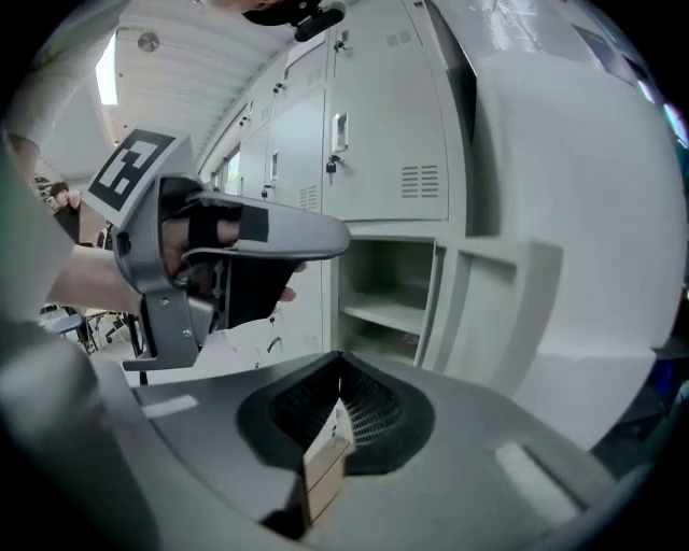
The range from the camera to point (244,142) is 0.591m.
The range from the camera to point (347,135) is 0.312m.
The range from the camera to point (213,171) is 2.732m.
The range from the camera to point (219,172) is 2.633m.
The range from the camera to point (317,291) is 0.463m.
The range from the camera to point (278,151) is 0.463m.
